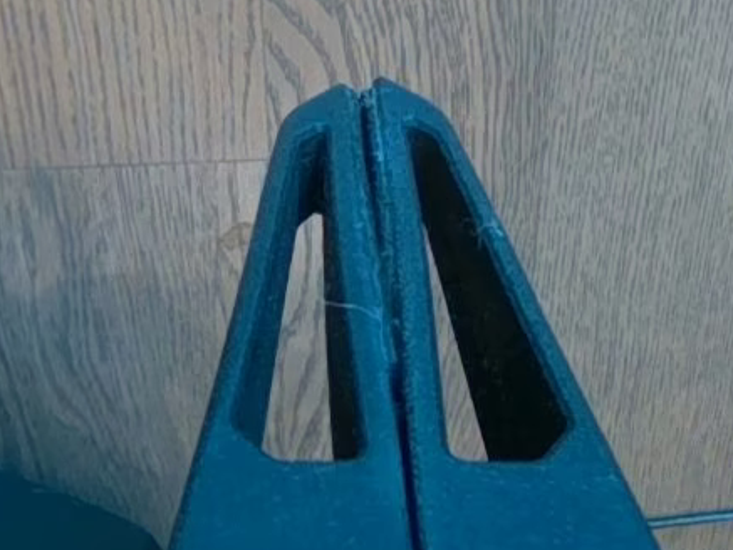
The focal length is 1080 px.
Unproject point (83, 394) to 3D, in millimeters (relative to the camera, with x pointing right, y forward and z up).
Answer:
(-149, 560, -62)

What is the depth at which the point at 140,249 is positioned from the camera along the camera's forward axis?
0.513 metres

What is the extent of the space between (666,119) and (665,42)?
0.121 ft

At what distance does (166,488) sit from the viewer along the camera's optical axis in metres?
0.596

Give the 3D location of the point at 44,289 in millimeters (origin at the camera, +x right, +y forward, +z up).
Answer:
(-159, 523, -7)

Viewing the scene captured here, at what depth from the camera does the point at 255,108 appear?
47.5 cm

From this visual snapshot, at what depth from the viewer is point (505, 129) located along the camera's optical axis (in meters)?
0.486

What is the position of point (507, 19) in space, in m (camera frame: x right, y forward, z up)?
(0.059, 0.458, 0.109)

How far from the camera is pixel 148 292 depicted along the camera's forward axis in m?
0.527

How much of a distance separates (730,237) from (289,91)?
0.718 ft

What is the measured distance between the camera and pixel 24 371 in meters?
0.550

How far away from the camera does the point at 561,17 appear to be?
0.459 m

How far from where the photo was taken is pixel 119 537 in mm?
558

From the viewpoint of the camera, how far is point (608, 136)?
49.0 centimetres

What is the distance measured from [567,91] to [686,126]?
0.057m
